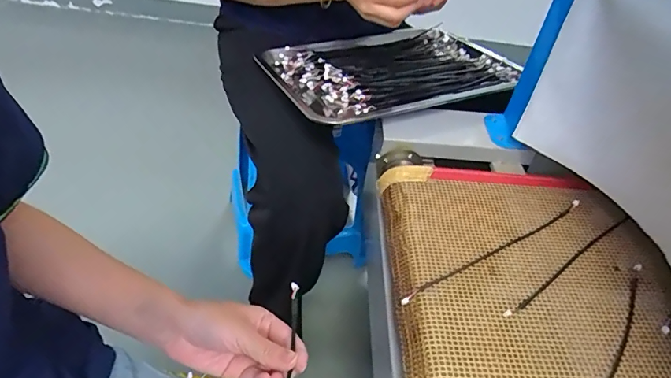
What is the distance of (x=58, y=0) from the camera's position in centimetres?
205.1

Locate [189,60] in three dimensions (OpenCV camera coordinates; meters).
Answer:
(-0.705, -0.621, 2.148)

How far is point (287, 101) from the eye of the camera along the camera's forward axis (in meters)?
0.67

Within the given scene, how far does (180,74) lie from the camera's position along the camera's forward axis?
219.9 centimetres

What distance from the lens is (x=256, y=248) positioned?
2.349 ft

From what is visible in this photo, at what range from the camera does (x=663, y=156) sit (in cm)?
44.2

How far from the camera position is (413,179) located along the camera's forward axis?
22.10 inches

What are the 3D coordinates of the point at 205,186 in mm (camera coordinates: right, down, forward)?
(-696, -15, 2377)

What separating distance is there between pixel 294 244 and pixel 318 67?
0.29 m

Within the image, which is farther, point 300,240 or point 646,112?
point 300,240

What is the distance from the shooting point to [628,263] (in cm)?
49.7

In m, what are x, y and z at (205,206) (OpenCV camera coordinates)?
(-0.698, 0.096, 2.401)

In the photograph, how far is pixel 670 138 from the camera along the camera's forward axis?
0.42 metres

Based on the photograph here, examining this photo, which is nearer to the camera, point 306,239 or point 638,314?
point 638,314

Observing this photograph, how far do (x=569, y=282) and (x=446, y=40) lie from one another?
1.771 ft

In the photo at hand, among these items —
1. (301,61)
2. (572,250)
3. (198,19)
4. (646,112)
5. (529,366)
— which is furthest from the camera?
(198,19)

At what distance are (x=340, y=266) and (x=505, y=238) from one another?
2.246 feet

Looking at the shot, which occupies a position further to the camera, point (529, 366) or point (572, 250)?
point (572, 250)

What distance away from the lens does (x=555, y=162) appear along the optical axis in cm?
57.7

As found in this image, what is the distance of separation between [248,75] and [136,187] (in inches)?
74.31

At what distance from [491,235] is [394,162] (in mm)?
165

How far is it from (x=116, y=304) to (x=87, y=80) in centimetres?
221.2

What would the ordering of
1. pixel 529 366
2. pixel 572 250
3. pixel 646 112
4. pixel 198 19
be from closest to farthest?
1. pixel 529 366
2. pixel 646 112
3. pixel 572 250
4. pixel 198 19
